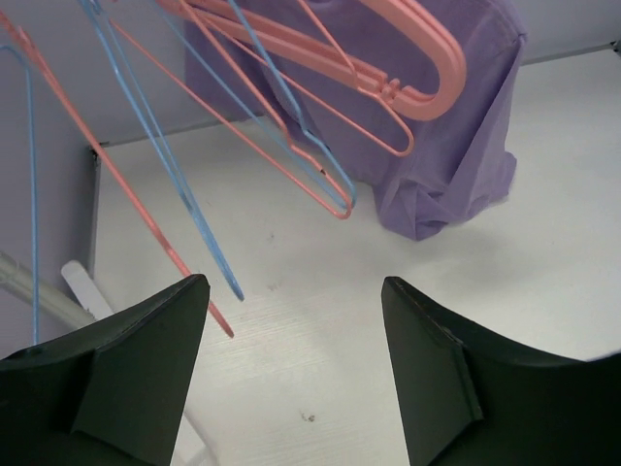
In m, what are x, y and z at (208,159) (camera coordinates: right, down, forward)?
(-0.182, -0.146, 0.700)

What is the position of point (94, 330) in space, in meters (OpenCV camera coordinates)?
(-0.050, 0.022, 0.089)

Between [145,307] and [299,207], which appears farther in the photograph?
[299,207]

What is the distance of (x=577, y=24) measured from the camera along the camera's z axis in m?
0.78

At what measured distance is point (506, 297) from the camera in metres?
0.53

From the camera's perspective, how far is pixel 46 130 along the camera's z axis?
62.0cm

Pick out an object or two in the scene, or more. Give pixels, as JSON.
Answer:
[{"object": "t-shirt", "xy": [446, 146]}, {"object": "salmon hangers", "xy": [449, 70]}]

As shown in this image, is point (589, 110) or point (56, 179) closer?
point (56, 179)

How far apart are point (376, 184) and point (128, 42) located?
46.9 centimetres

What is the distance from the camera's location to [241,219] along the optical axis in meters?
0.63

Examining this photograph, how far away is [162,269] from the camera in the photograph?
1.937 ft

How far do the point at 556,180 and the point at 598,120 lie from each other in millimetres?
179

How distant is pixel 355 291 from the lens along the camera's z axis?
551 millimetres

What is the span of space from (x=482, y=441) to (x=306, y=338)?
46.6 centimetres

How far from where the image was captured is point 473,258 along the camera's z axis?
1.857 feet

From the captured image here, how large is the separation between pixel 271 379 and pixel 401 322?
0.42 meters

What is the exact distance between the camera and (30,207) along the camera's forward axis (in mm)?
534
